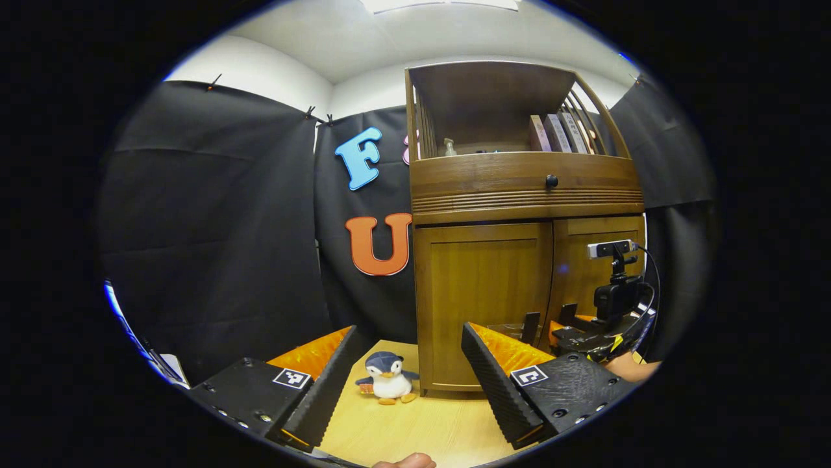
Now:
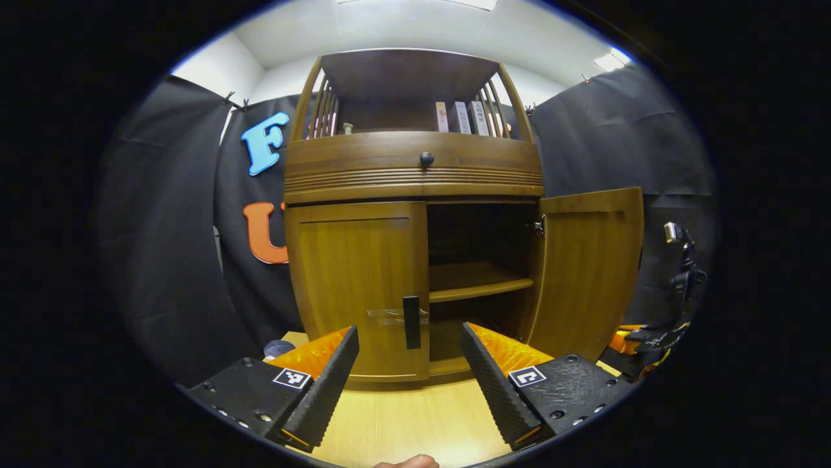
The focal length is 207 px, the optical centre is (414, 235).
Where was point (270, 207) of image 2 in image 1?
[373, 221]
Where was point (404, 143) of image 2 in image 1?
[525, 164]
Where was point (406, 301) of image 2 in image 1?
[528, 316]
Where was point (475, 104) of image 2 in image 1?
[565, 115]
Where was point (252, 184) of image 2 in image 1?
[353, 199]
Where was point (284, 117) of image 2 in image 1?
[377, 132]
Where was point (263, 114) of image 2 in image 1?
[353, 129]
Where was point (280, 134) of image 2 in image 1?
[376, 150]
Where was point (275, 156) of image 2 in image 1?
[374, 171]
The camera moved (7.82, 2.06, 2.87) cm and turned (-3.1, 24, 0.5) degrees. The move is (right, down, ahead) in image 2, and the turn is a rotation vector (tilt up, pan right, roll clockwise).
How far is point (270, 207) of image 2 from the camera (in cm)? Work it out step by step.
Same point in image 1: (373, 221)
Lens distortion: too large to triangulate
Depth: about 70.0 cm
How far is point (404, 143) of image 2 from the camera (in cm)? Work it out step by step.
Same point in image 1: (525, 164)
Lens distortion: too large to triangulate
Depth: about 35.1 cm
